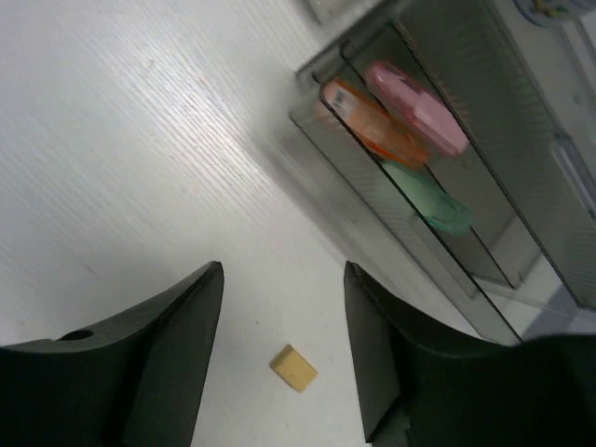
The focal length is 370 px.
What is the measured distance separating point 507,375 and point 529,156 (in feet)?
0.575

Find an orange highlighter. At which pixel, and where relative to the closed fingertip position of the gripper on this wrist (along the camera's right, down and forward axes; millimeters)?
(372, 122), offset (52, -82, 73)

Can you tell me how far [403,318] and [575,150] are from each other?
13.4 centimetres

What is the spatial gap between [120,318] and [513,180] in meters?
0.208

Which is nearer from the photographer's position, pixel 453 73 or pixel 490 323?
pixel 453 73

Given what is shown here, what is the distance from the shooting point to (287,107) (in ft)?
0.907

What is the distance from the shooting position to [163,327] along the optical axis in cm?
8.4

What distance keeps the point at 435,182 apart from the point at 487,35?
11.1 cm

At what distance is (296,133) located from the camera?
0.281 meters

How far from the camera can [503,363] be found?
0.042 meters

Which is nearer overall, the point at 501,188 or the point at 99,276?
the point at 501,188

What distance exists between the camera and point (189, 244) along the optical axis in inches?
10.36

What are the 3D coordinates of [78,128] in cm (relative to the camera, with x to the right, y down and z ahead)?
(-14.1, -6.5, 23.2)

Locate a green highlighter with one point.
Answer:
[429, 208]

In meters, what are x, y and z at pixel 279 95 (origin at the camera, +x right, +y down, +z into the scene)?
(-0.014, -0.100, 0.274)

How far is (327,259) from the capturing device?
0.302 m

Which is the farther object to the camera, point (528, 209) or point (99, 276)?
point (99, 276)

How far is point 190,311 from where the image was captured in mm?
105

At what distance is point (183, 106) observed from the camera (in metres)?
0.252

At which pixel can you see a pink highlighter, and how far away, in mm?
(417, 106), 232 mm
